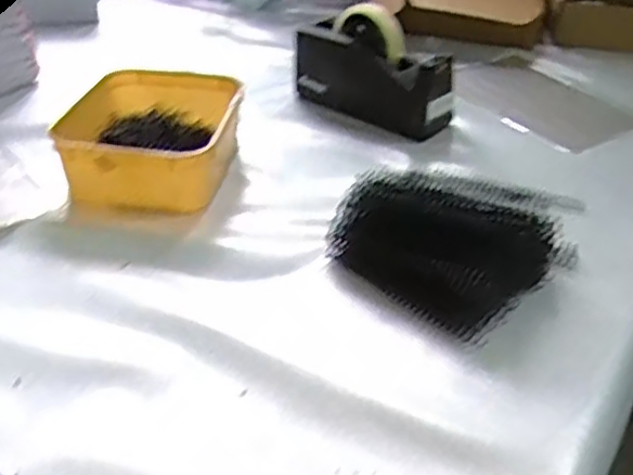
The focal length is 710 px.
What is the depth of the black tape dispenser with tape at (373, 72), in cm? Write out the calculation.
Endpoints: (295, 35), (453, 94)
Actual size ≈ 20.2 cm
Size in the image = √((453 - 295)² + (94 - 35)²) = 169 px
Depth = focal length × actual size / size in the image = 710 × 20.2 / 169 = 84.9 cm
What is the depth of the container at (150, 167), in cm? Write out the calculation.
Endpoints: (49, 136), (237, 136)
Actual size ≈ 19.2 cm
Size in the image = 237 - 49 = 188 px
Depth = focal length × actual size / size in the image = 710 × 19.2 / 188 = 72.5 cm
